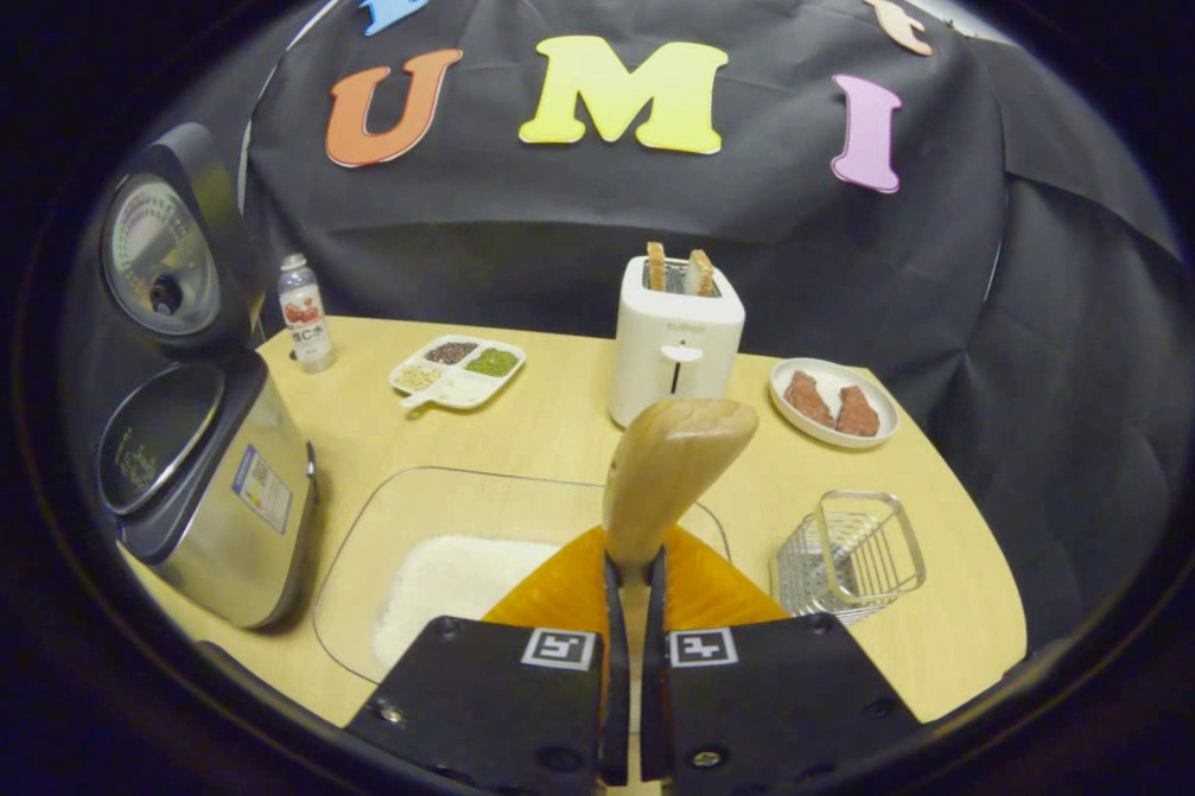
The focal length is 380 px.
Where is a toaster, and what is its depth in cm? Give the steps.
Location: (677, 329)
Edges: (616, 338), (736, 352)
Size in the image = sqrt((736 - 616)^2 + (352 - 338)^2) = 121 px
Real size: about 11.7 cm
Depth = focal length * real size / size in the image = 380 * 11.7 / 121 = 36.7 cm
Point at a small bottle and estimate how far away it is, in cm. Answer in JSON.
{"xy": [312, 331], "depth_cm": 37.5}
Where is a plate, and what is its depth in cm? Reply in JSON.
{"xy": [834, 376], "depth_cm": 54.0}
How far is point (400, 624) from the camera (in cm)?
17.0
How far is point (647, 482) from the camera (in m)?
0.09
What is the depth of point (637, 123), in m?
0.53
